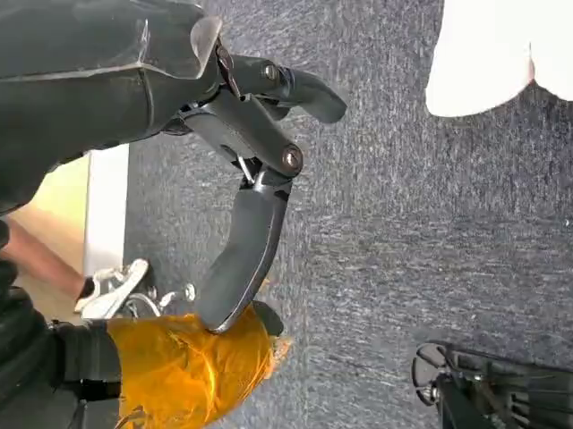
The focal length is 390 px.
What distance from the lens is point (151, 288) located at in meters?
1.192

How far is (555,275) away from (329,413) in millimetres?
441

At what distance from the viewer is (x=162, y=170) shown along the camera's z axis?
1198 millimetres

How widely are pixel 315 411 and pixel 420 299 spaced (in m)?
0.308

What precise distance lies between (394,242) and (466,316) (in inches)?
5.95

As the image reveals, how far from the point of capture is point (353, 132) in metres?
0.704

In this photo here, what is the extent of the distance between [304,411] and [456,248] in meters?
0.426

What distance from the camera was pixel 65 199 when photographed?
1306mm

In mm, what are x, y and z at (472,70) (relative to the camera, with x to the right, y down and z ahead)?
(182, -142, 387)

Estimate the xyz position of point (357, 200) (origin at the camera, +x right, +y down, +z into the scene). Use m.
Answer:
(0.124, -0.024, 0.688)

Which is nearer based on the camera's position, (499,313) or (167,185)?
(499,313)

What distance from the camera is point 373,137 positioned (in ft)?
2.214

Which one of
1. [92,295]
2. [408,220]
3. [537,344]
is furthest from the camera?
[92,295]

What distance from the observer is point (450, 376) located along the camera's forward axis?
20.85 inches

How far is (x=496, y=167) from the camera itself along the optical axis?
21.28 inches

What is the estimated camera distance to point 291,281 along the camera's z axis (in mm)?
781

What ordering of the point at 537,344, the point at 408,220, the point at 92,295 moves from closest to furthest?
the point at 537,344
the point at 408,220
the point at 92,295

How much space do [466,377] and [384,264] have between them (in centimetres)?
20.1

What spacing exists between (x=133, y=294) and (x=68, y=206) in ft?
1.402

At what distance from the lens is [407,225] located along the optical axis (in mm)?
622

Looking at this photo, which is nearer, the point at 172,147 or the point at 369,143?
the point at 369,143

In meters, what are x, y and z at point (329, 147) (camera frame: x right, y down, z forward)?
(0.081, -0.125, 0.736)

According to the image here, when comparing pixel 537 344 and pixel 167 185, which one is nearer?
pixel 537 344
